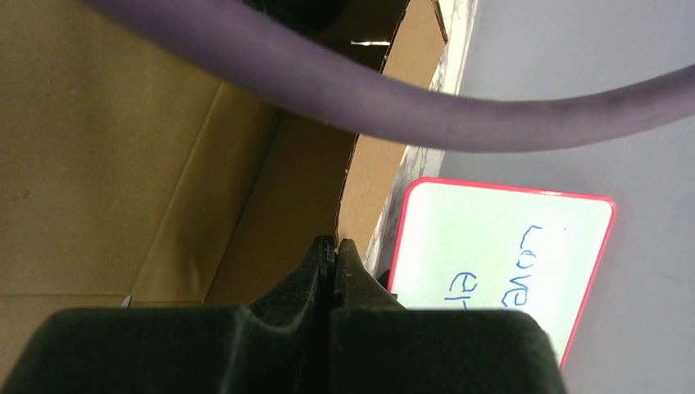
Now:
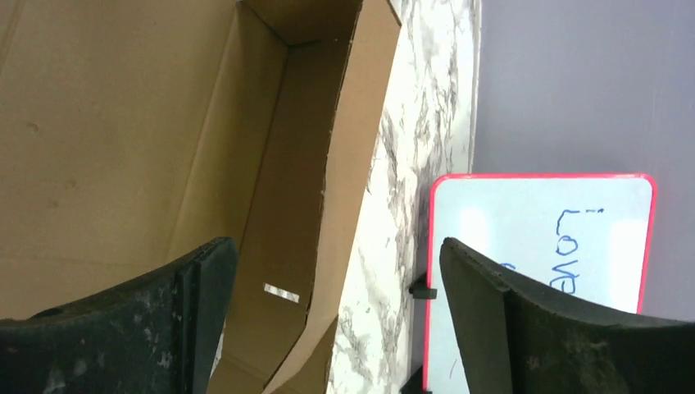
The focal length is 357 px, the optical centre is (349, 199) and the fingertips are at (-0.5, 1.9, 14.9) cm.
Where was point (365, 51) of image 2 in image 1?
[402, 68]
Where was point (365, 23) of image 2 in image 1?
[406, 34]
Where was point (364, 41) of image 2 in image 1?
[401, 56]
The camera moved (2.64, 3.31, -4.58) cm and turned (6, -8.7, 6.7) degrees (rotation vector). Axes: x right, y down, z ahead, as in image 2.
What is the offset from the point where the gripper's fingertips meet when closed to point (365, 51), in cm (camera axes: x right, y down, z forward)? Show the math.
Same point in image 1: (402, 68)
Lens distortion: small
With the camera's turn undone = (402, 68) rotated by (-6, 8.7, -6.7) degrees = (443, 97)
Shift in x = 443 - 365 = 78 px
Pixels from centre = 443 - 349 = 94 px
Depth = (focal length * move right - pixels from centre * move ahead) / shift = (357 * 2.64 - 94 * (-4.58)) / 78 = (942.48 - (-430.52)) / 78 = 1373 / 78 = 17.6 cm
Right of the camera = (x - centre x) * depth / focal length = (365 - 349) * 17.6 / 357 = 0.8 cm
Down from the camera = (y - centre y) * depth / focal length = (51 - 199) * 17.6 / 357 = -7.3 cm
Offset = (right, down, depth) - fingertips = (0.8, -7.3, 17.6) - (-0.5, 1.9, 14.9) = (1.3, -9.2, 2.7) cm
Between the fingers? no
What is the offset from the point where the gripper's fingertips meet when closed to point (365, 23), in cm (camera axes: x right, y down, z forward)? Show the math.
Same point in image 1: (406, 34)
Lens distortion: small
With the camera's turn undone = (406, 34) rotated by (-6, 8.7, -6.7) degrees = (442, 65)
Shift in x = 442 - 365 = 77 px
Pixels from centre = 442 - 349 = 93 px
Depth = (focal length * move right - pixels from centre * move ahead) / shift = (357 * 2.64 - 93 * (-4.58)) / 77 = (942.48 - (-425.94)) / 77 = 1368.42 / 77 = 17.8 cm
Right of the camera = (x - centre x) * depth / focal length = (365 - 349) * 17.8 / 357 = 0.8 cm
Down from the camera = (y - centre y) * depth / focal length = (23 - 199) * 17.8 / 357 = -8.8 cm
Offset = (right, down, depth) - fingertips = (0.8, -8.8, 17.8) - (-0.5, 1.9, 14.9) = (1.3, -10.7, 2.9) cm
Between the fingers? no
